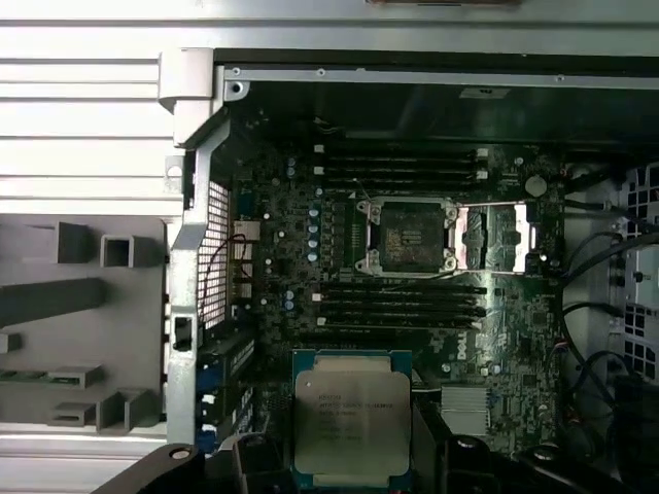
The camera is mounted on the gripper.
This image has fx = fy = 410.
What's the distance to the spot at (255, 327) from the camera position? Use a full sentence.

The depth of the spot at (255, 327) is 38.4cm.

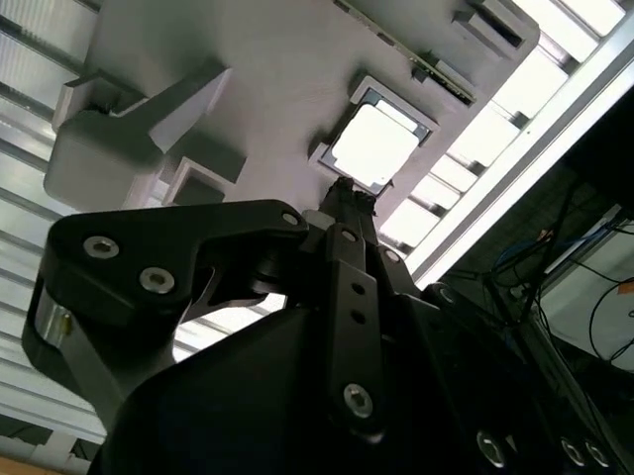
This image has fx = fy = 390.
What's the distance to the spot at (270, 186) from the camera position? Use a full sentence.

The depth of the spot at (270, 186) is 27.6cm.

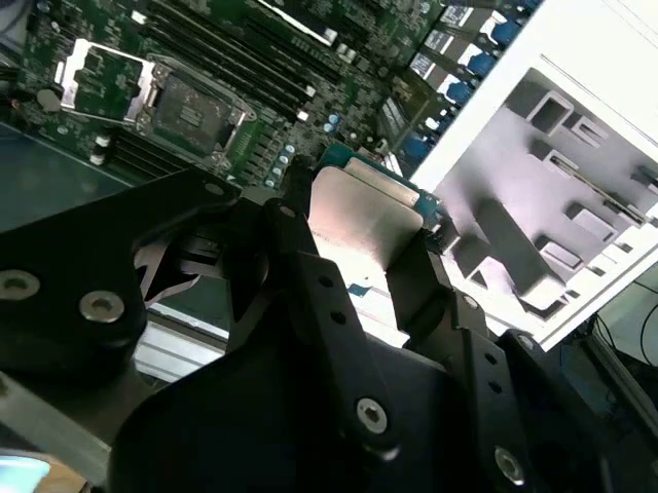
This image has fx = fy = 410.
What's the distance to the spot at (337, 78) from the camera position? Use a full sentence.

The depth of the spot at (337, 78) is 34.9cm.

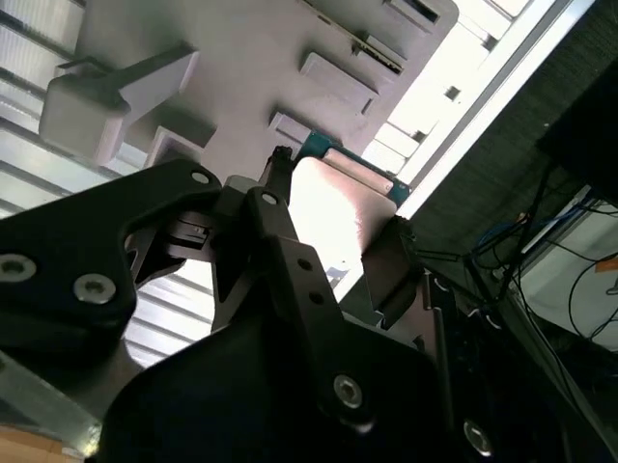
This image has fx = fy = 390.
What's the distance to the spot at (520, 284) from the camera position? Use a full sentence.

The depth of the spot at (520, 284) is 128.1cm.

